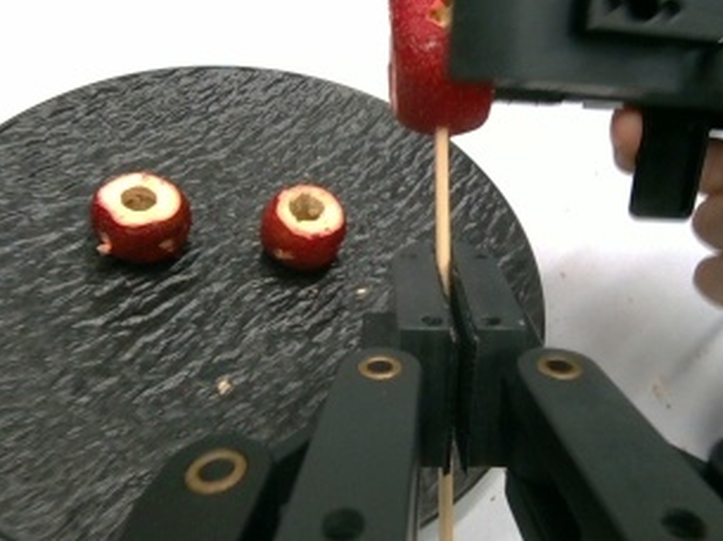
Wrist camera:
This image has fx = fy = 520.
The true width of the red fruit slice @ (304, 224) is 3 cm.
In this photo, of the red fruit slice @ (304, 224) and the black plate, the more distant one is the red fruit slice.
